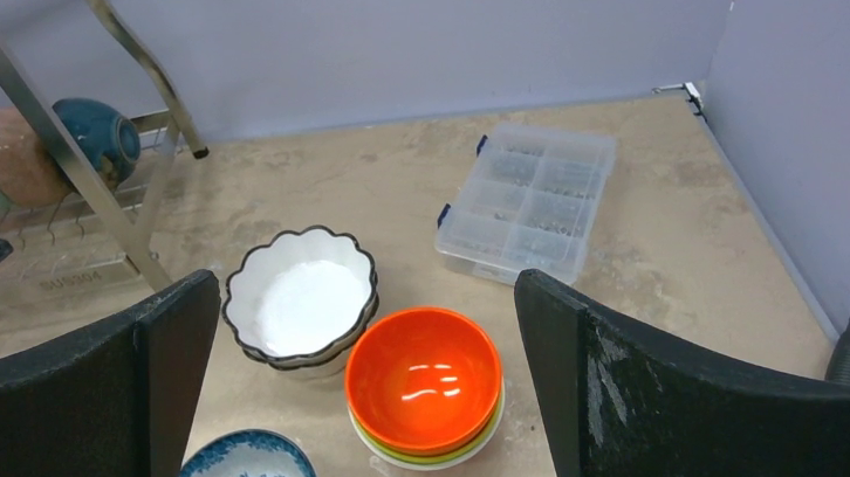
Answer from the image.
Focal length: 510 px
How wide does the hand have to open to take the orange bowl @ (423, 380)?
10.9 cm
please estimate depth for the orange bowl @ (423, 380)
39.4 cm
